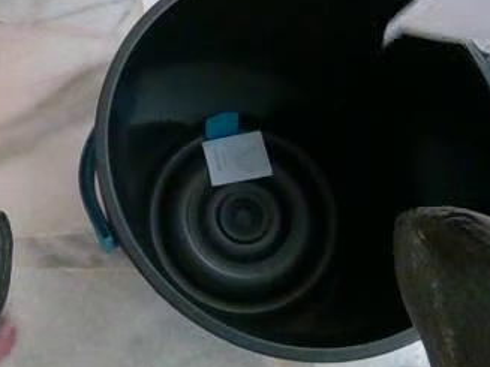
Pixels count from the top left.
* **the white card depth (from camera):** 0.691 m.
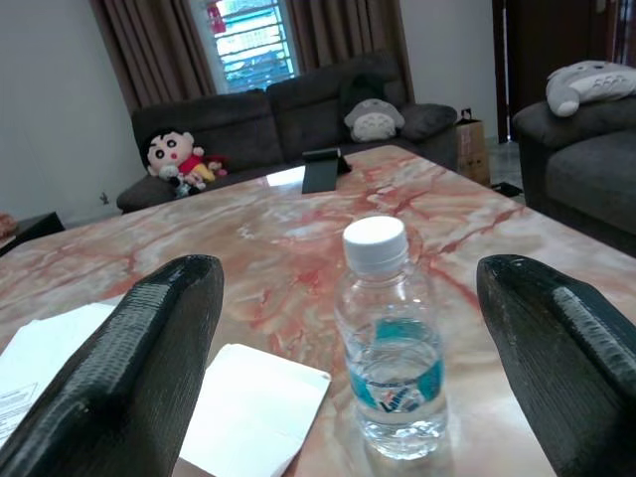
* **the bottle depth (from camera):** 0.191 m.
